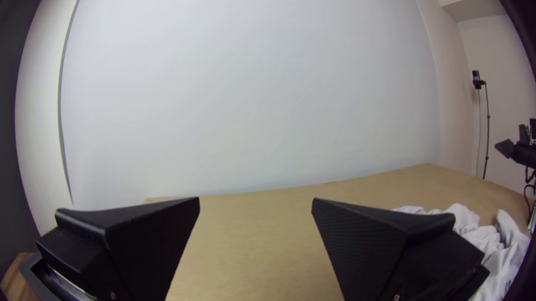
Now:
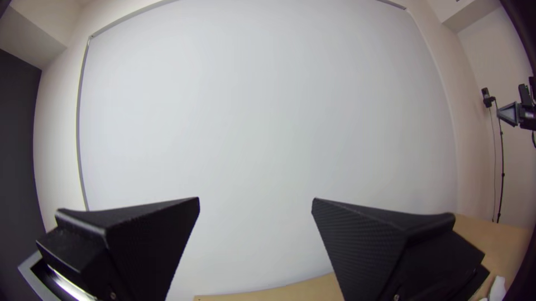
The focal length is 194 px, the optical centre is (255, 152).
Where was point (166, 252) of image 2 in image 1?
on the gripper
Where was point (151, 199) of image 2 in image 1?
[122, 79]
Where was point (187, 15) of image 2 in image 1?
out of view
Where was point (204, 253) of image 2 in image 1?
[163, 139]
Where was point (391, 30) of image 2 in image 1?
out of view
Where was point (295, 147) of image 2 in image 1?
[272, 39]
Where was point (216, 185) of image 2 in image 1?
[189, 63]
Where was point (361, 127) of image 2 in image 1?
[340, 41]
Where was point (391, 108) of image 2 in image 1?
[373, 38]
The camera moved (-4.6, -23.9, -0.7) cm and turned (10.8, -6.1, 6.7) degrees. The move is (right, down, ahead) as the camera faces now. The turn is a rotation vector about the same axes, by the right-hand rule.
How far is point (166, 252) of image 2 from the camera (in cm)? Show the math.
Same point in image 1: it moves with the camera, so can't triangulate
Depth ≈ 6.7 cm
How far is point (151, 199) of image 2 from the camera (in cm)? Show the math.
Same point in image 1: (122, 79)
Lens distortion: too large to triangulate
Depth ≈ 55.0 cm
